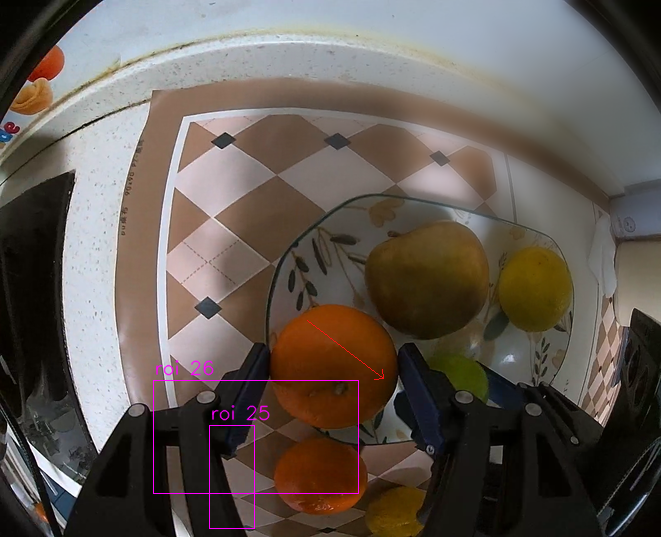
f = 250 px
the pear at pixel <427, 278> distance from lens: 10.6 cm.
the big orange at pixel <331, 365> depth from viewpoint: 10.2 cm.
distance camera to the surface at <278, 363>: 10.7 cm.
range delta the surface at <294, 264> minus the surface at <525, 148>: -5.4 cm.
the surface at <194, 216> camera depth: 15.2 cm.
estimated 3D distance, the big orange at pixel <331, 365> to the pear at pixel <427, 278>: 5.6 cm.
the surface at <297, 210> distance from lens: 16.2 cm.
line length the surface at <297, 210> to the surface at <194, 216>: 7.2 cm.
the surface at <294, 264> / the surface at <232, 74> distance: 17.0 cm.
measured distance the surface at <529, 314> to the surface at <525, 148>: 19.7 cm.
